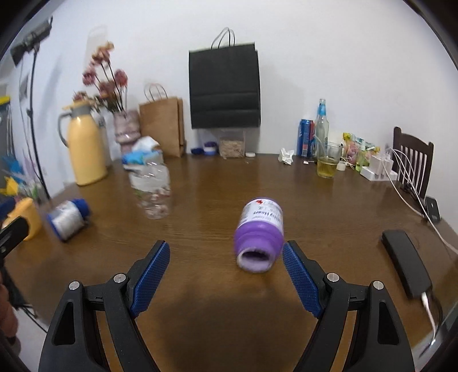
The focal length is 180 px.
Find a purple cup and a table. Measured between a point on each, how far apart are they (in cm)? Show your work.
Purple cup: at (259, 236), depth ≈ 19.0 cm
Table: at (217, 314), depth ≈ 15.4 cm
Difference across the image ≈ 9.3 cm
Depth difference = 19.0 - 15.4 = 3.6 cm
Straight-line distance = sqrt(difference across the image^2 + depth difference^2) = sqrt(9.3^2 + 3.6^2) = 10.0 cm
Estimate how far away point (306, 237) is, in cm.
26.0
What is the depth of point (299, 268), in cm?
8.3
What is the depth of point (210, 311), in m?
0.158
